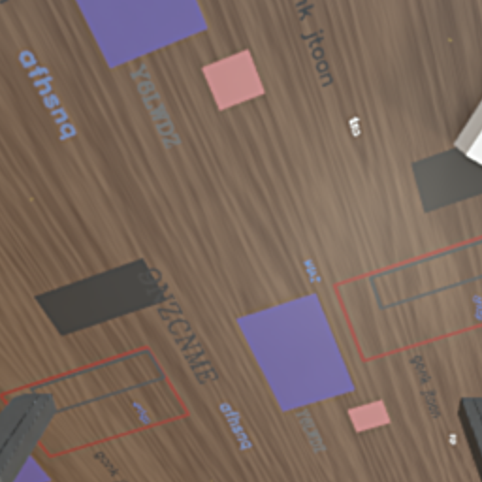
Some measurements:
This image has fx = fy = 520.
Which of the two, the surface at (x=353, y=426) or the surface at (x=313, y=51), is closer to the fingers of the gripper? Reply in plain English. Closer one's the surface at (x=313, y=51).
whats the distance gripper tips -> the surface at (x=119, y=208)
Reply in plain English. About 5.5 in from the surface at (x=119, y=208).
